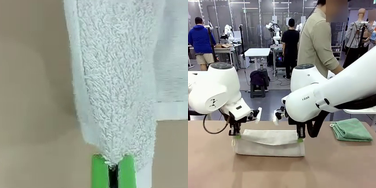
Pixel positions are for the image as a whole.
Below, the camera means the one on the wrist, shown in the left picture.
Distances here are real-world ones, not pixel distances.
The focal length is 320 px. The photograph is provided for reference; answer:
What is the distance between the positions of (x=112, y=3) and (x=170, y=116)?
155 mm

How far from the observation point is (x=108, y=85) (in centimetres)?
13.7

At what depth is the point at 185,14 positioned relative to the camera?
227mm

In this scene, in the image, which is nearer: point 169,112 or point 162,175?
point 169,112

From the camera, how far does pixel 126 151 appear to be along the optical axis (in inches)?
5.63

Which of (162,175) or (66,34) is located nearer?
(66,34)

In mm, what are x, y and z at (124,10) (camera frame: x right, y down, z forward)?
(13, -35, 130)

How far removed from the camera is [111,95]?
0.452 ft

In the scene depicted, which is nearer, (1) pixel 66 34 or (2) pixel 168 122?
(1) pixel 66 34

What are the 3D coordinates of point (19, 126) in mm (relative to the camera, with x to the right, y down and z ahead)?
(-60, 26, 251)

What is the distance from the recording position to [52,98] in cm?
24.4

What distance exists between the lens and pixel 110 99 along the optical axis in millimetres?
138

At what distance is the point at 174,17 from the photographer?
0.745 ft

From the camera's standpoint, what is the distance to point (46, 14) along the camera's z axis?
8.57 inches

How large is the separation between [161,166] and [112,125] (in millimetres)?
161

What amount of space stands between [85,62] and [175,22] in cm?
12.1
